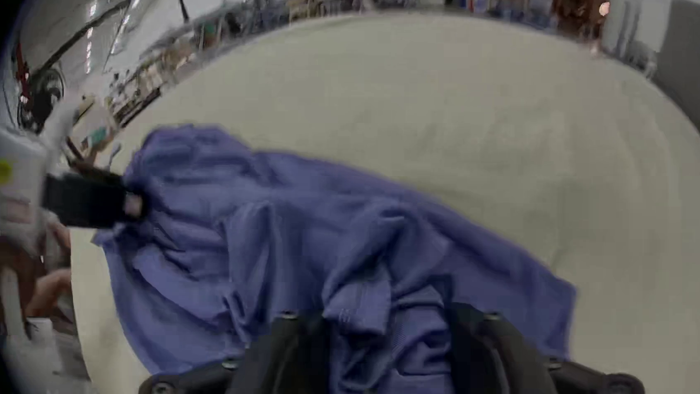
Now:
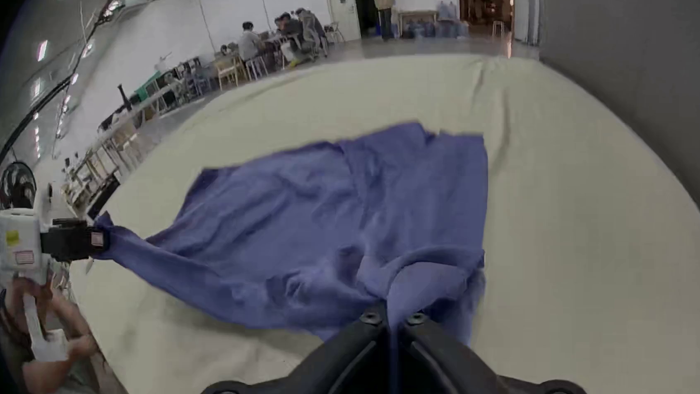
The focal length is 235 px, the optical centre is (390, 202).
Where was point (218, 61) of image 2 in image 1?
[291, 0]
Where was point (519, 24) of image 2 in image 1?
[609, 34]
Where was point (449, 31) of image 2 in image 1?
[538, 20]
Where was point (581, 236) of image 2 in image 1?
out of view
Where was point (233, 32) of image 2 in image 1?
out of view
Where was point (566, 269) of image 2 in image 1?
out of view
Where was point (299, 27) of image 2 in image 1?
out of view
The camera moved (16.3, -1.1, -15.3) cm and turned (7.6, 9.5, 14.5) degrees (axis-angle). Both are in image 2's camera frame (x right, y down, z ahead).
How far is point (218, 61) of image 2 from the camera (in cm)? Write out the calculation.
Match in image 1: (291, 0)
Lens distortion: too large to triangulate
Depth ≈ 362.9 cm
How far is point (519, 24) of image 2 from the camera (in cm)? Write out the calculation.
Match in image 1: (609, 34)
Lens distortion: too large to triangulate
Depth ≈ 444.5 cm
